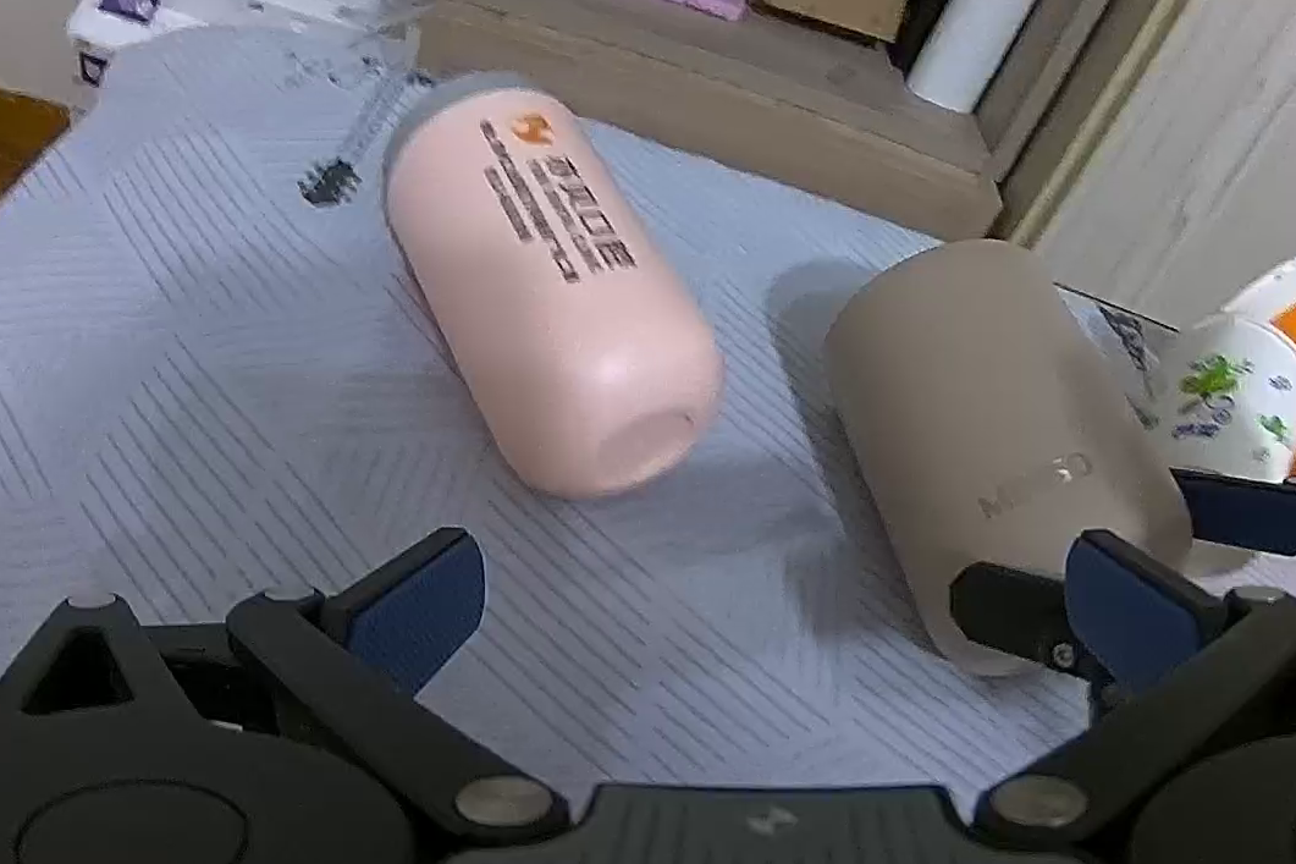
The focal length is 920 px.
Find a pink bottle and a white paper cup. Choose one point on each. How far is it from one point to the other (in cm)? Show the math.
Pink bottle: at (586, 356), depth ≈ 19.9 cm
White paper cup: at (1239, 389), depth ≈ 29.3 cm
Gap in the image plane ≈ 20.8 cm
Depth gap = 29.3 - 19.9 = 9.4 cm
Total distance = sqrt(gap in the image plane^2 + depth gap^2) = sqrt(20.8^2 + 9.4^2) = 22.8 cm
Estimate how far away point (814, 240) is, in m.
0.36
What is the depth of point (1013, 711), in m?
0.23
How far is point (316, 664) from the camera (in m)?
0.08
